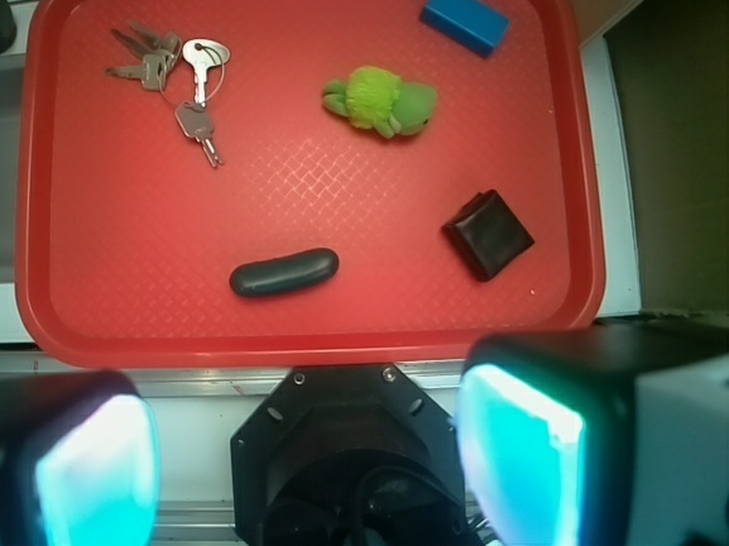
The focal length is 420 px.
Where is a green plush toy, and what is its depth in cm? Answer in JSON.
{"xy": [382, 103], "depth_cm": 25.9}
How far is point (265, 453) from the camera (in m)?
0.251
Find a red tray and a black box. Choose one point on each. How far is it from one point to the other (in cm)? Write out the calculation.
Red tray: pixel (56, 167), depth ≈ 28.3 cm
Black box: pixel (487, 234), depth ≈ 26.7 cm
Difference in the image plane ≈ 29.6 cm
Depth difference = 28.3 - 26.7 = 1.6 cm
Straight-line distance = √(difference in the image plane² + depth difference²) = √(29.6² + 1.6²) = 29.6 cm
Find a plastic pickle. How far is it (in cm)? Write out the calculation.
Pixel: (284, 273)
Edge pixels: (230, 286), (337, 262)
Size in the image = √((337 - 230)² + (286 - 262)²) = 110 px
Real size ≈ 7.0 cm
Distance from the camera = focal length · real size / size in the image = 420 · 7.0 / 110 = 26.7 cm
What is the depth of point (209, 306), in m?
0.278
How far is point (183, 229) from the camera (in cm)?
28.1
